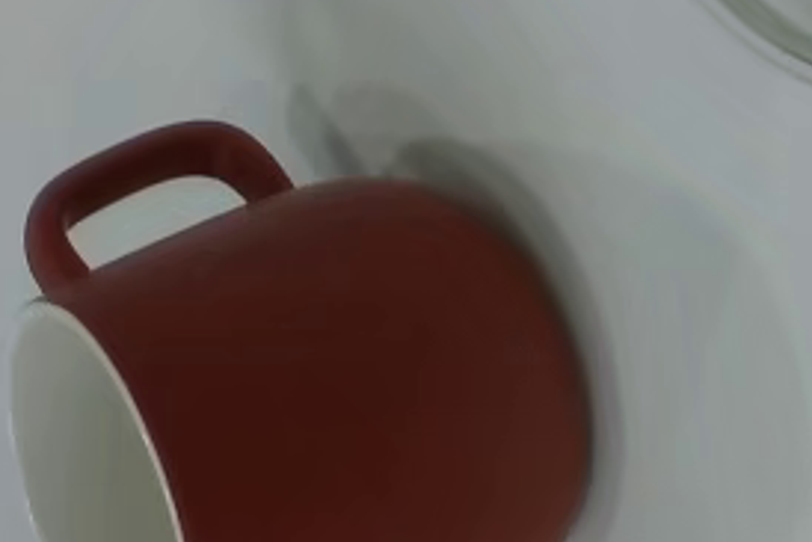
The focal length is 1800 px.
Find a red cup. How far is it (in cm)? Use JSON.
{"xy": [300, 419], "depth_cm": 30.6}
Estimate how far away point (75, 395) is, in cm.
34.9
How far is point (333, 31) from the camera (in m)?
0.381
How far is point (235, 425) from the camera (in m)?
0.301
